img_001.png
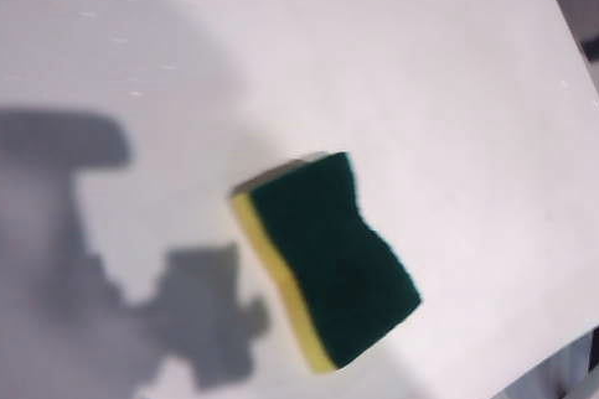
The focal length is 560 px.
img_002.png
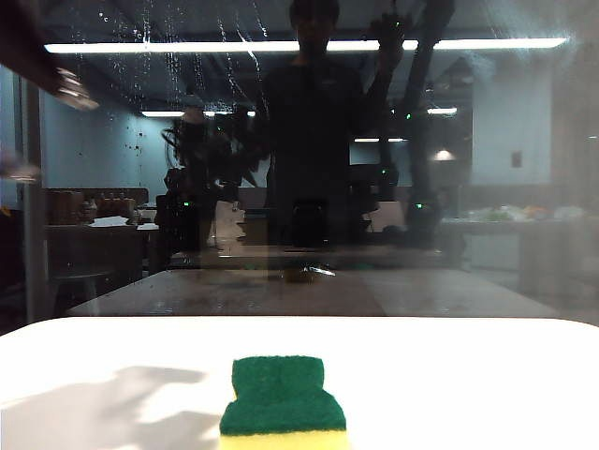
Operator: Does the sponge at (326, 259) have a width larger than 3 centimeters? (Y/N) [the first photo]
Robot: Y
